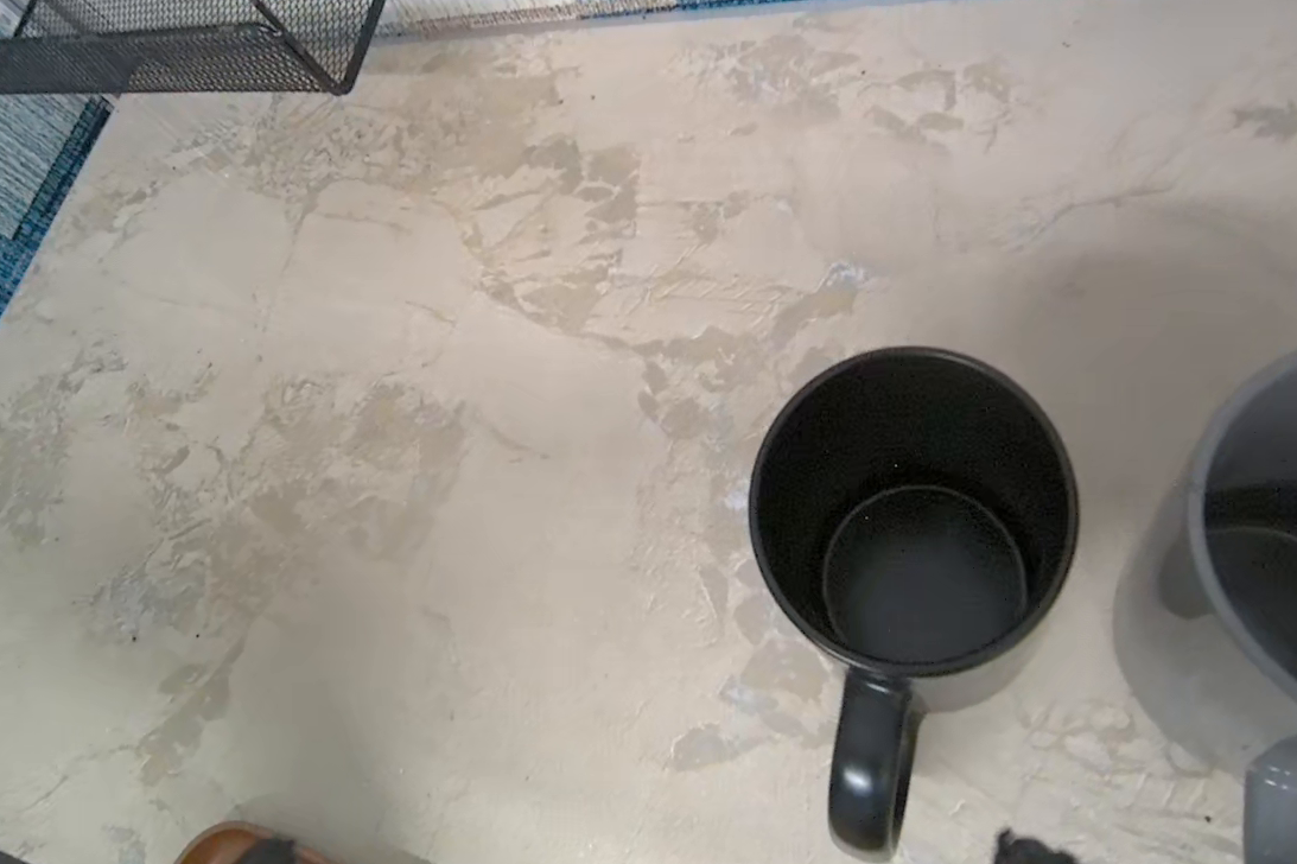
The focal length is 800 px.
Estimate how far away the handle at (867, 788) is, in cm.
19.8
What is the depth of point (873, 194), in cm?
35.2
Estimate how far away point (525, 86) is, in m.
0.46
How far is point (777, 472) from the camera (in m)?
0.23
